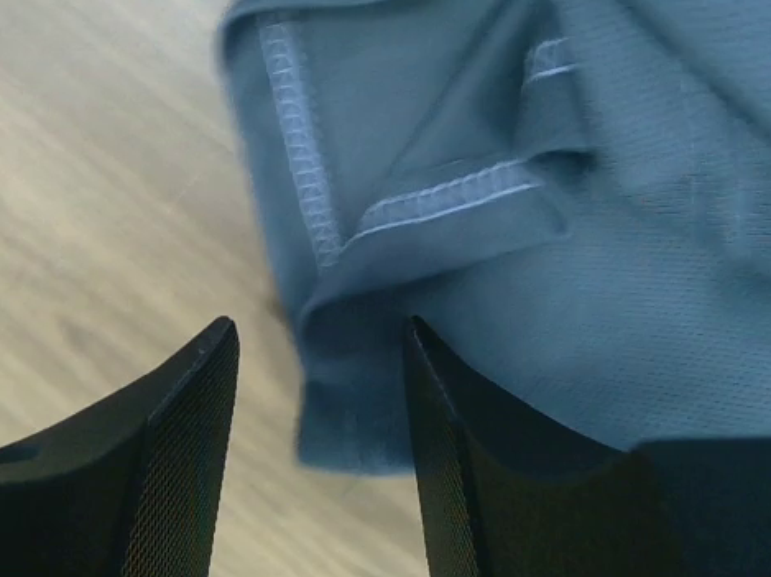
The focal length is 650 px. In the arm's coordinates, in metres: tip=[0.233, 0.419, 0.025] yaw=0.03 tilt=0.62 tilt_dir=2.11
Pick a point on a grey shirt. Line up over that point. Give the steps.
Grey shirt: pixel (602, 178)
Where the gripper would land: (320, 327)
Error right in the image ≈ 0.057 m
Error up in the image ≈ 0.039 m
Image right, in the arm's axes = (cos(yaw), sin(yaw)) = (cos(0.03), sin(0.03)) = (1.000, 0.030)
Image up, in the arm's axes = (-sin(yaw), cos(yaw)) = (-0.030, 1.000)
Move = error right × image right + error up × image up = 0.057 × (1.000, 0.030) + 0.039 × (-0.030, 1.000) = (0.056, 0.041) m
Goal = tip + move = (0.233, 0.419) + (0.056, 0.041) = (0.289, 0.460) m
Distance to move = √(0.056² + 0.041²) = 0.069 m
Lined up already (within 0.02 m)? 0.069 ≥ 0.02, so no
